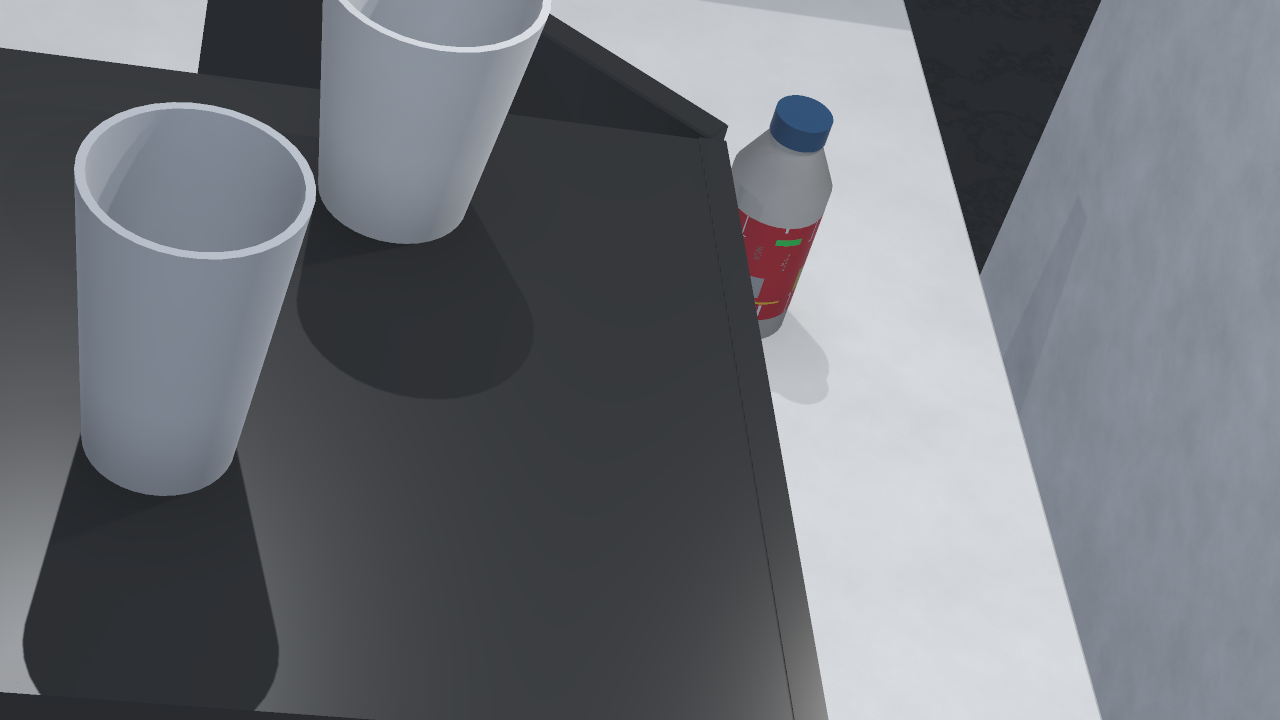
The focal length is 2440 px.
As seen in the photo, which lies farther from the camera: the cup located at column 174, row 305 or the bottle located at column 782, row 201? Answer in a sentence.
=> The farther one is the bottle.
As seen in the photo, which lies farther from the camera: pixel column 802, row 236 or pixel column 1087, row 647? Answer in a sentence.
=> The farther one is pixel column 1087, row 647.
As seen in the photo, which lies farther from the camera: pixel column 907, row 579 or pixel column 150, row 562? Answer in a sentence.
=> The farther one is pixel column 907, row 579.
How far off is the bottle located at column 782, row 201 from pixel column 1087, row 647, in m? Answer in a sentence.
=> I get 0.48 m.
Is pixel column 763, row 217 at less than 0.87 m from the camera? Write 1 for yes and 0 for no.
=> 0
Depth reading at pixel column 233, row 68, in m? Answer in a sentence.
=> The depth is 1.12 m.
How far are pixel column 907, row 579 and the cup located at column 174, row 305 from each other, in m? Tell me briefly.
=> Close to 0.58 m.
